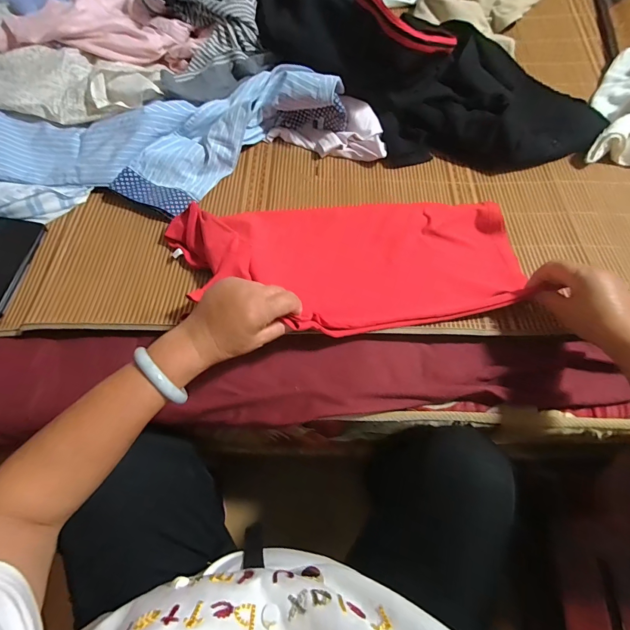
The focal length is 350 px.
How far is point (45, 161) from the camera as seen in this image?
57.3 cm

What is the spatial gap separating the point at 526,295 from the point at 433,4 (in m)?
0.726

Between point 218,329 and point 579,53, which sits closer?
point 218,329

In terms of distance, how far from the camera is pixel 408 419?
45.4cm

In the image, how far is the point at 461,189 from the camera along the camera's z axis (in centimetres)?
60.6

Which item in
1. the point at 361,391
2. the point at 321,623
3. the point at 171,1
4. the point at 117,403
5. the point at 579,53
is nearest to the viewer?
the point at 321,623

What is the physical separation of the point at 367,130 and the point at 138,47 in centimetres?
42.5

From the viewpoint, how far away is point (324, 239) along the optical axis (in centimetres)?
53.6

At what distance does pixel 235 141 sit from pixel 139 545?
627 mm

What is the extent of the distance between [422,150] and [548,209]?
23.8cm

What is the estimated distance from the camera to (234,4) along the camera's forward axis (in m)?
0.581

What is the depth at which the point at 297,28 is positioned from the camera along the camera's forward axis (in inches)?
22.33

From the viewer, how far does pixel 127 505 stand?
19.63 inches

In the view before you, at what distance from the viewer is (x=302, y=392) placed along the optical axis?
0.436m

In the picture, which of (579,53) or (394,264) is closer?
(394,264)

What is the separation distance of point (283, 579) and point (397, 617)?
0.304ft

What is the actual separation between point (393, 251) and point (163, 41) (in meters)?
0.558

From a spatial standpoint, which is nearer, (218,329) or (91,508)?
(218,329)

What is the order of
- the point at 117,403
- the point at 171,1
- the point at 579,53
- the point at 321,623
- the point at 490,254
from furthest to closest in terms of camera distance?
1. the point at 579,53
2. the point at 171,1
3. the point at 490,254
4. the point at 117,403
5. the point at 321,623

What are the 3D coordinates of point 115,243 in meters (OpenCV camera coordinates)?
(-0.321, -0.115, 0.557)

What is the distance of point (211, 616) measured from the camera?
9.97 inches

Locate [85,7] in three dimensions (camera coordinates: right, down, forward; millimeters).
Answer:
(-412, -553, 618)

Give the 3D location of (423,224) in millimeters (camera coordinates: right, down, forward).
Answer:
(173, -145, 554)
